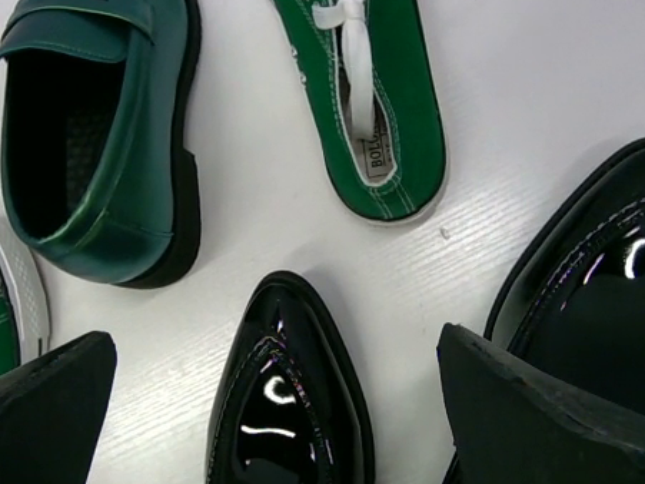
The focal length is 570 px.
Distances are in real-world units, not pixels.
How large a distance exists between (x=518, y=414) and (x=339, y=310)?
0.806 ft

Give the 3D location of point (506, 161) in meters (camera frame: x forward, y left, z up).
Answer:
(0.335, -0.106, 0.046)

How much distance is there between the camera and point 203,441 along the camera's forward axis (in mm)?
347

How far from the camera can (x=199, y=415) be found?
349 millimetres

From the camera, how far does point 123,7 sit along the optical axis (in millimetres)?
319

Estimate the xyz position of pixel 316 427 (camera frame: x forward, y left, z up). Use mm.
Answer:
(281, 3, -94)

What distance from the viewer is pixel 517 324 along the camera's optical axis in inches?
10.92

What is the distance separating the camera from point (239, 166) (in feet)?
1.202

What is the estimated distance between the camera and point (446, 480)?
0.251m

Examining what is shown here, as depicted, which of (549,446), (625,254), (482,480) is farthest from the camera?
(625,254)

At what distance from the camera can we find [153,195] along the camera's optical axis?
0.315 metres

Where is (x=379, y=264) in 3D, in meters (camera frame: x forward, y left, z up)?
(0.341, -0.034, -0.014)

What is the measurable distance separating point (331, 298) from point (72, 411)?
0.770ft

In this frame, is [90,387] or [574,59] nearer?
[90,387]

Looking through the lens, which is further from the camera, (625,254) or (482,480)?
(625,254)

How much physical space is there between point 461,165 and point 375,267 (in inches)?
3.07

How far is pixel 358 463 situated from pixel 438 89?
0.221 m

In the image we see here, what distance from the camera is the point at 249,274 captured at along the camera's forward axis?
35.5cm

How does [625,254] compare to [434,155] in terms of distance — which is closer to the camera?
[625,254]

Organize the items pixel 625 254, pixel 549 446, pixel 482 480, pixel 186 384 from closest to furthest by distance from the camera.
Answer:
pixel 549 446 → pixel 482 480 → pixel 625 254 → pixel 186 384

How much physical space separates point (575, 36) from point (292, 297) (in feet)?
0.729

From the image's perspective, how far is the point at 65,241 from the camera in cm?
27.7

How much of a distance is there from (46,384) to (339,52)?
23.3cm
